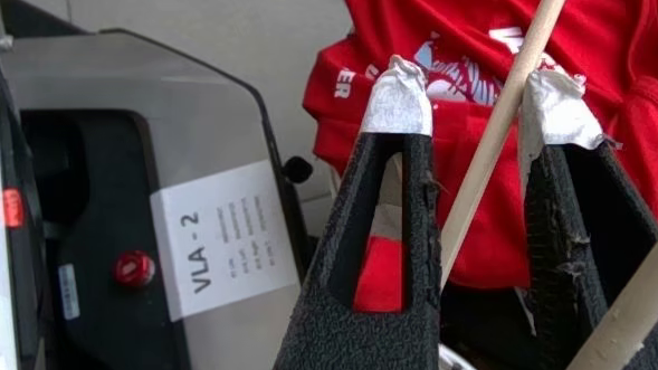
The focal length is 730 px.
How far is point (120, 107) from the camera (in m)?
0.605
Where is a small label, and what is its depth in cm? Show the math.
Position in the image: (66, 268)
Opposite edges: (66, 264), (72, 319)
Size in the image = sqrt((72 - 66)**2 + (319 - 264)**2) = 55 px
Physical size ~ 4.3 cm
Distance from the camera = focal length * physical size / size in the image = 730 * 4.3 / 55 = 57.1 cm
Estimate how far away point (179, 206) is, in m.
0.570
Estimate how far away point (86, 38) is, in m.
0.648
